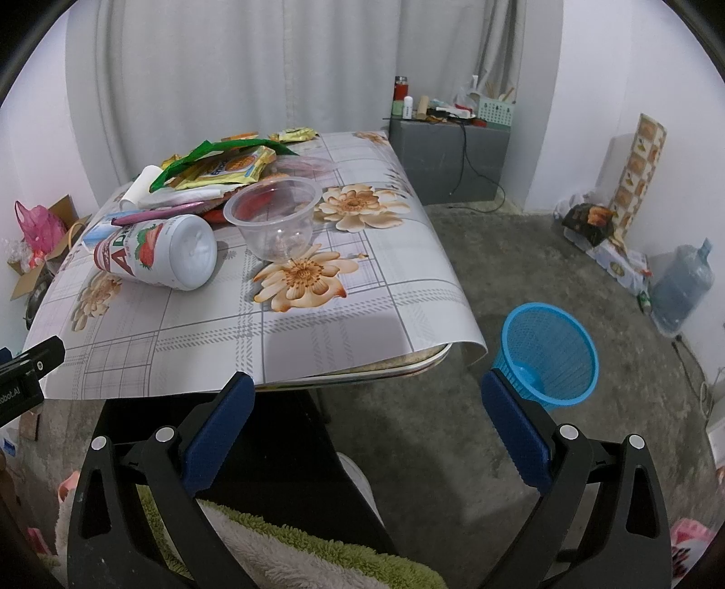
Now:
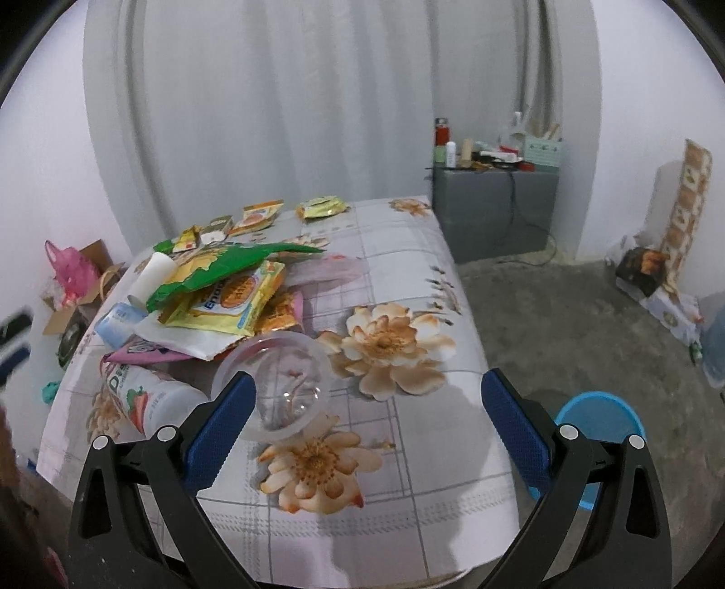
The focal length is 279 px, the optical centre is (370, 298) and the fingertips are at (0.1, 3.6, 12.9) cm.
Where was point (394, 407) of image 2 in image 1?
[365, 235]
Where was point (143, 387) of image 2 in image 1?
[156, 224]
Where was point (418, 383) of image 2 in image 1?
[382, 222]
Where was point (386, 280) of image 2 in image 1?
[352, 173]
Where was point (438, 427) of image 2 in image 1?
[401, 246]
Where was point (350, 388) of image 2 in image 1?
[328, 228]
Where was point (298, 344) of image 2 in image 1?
[294, 183]
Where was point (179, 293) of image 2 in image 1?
[188, 164]
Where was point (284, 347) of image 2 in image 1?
[280, 190]
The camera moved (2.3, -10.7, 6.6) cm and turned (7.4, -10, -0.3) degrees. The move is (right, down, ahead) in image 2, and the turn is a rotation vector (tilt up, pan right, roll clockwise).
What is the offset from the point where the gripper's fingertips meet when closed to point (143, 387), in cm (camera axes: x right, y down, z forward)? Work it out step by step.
Same point in image 1: (156, 224)
Lens distortion: too large to triangulate
Depth by eye ≈ 15.0 cm
Right of the camera ≈ -17.1 cm
Down from the camera ≈ 6.7 cm
Offset = (right, down, depth) − fingertips = (-17.1, 6.7, 15.0) − (0.1, 3.6, 12.9) = (-17.2, 3.1, 2.1) cm
Between the fingers? no
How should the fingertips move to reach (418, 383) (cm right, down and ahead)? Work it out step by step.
Same point in image 1: (382, 222)
Lens distortion: small
With the camera's turn undone = (382, 222) rotated by (-7.4, 10, 0.3) degrees = (431, 259)
Shift in y = 259 − 383 = -124 px
Pixels from centre = 259 − 298 = -39 px
Depth = (focal length × move down − pixels from centre × move ahead) ÷ shift = (279 × (-10.7) − (-39) × 6.6) ÷ (-124) = (-2985.3 − (-257.4)) ÷ (-124) = -2727.9 ÷ (-124) = 22.0 cm
Right of the camera ≈ 4.0 cm
Down from the camera ≈ 7.0 cm
Offset = (right, down, depth) − fingertips = (4.0, 7.0, 22.0) − (0.1, 3.6, 12.9) = (3.9, 3.4, 9.1) cm
Between the fingers? no
